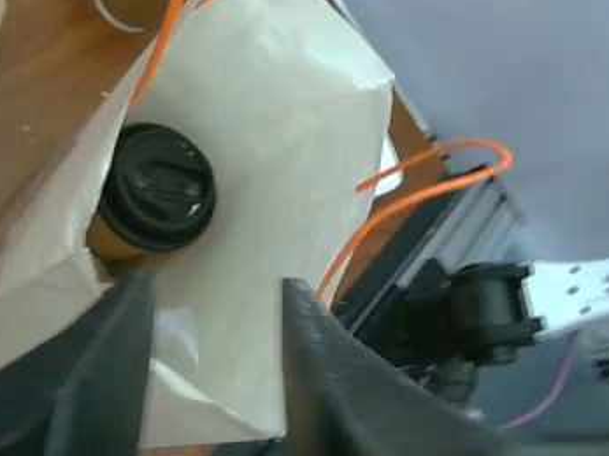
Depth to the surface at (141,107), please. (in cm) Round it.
47
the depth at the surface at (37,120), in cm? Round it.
53
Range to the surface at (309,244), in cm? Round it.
38
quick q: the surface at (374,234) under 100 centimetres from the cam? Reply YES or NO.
YES.
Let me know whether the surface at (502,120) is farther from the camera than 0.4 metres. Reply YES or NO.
YES.
